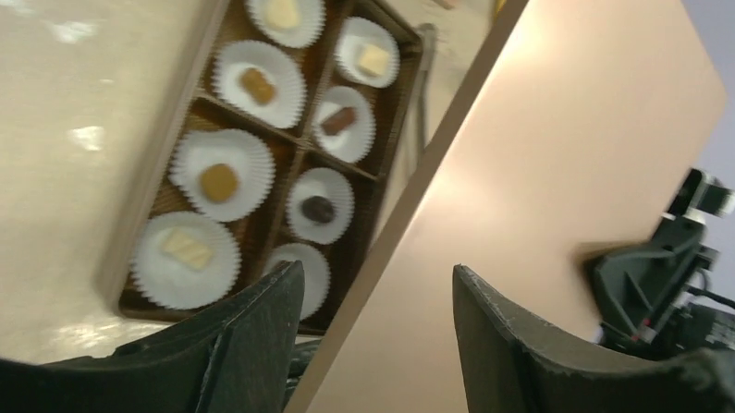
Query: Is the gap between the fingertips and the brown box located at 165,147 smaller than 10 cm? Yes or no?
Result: No
